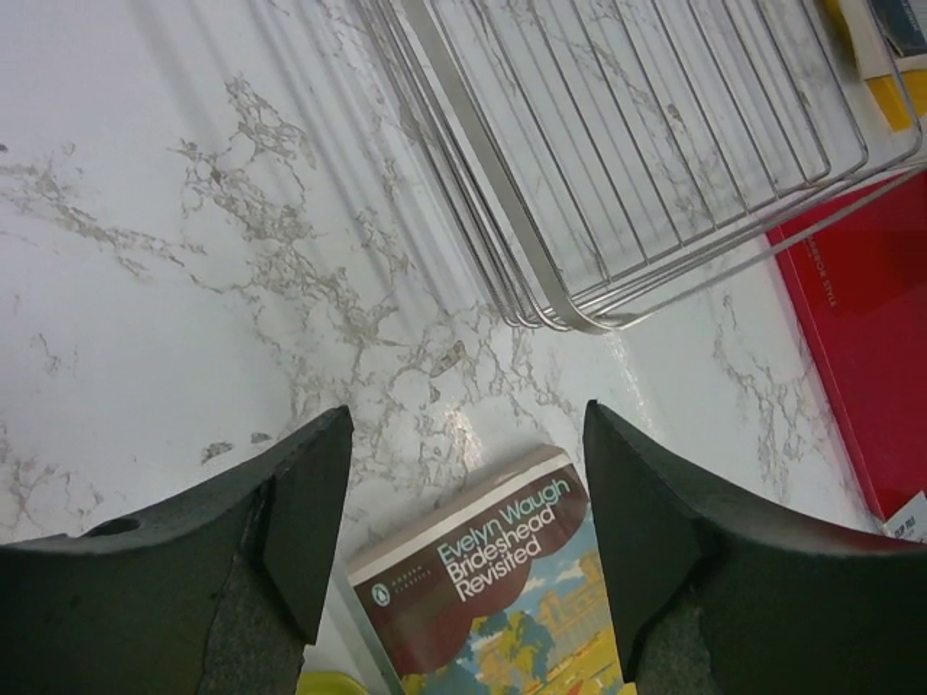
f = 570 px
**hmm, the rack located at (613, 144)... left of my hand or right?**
right

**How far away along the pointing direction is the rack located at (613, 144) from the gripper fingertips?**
25.9 cm

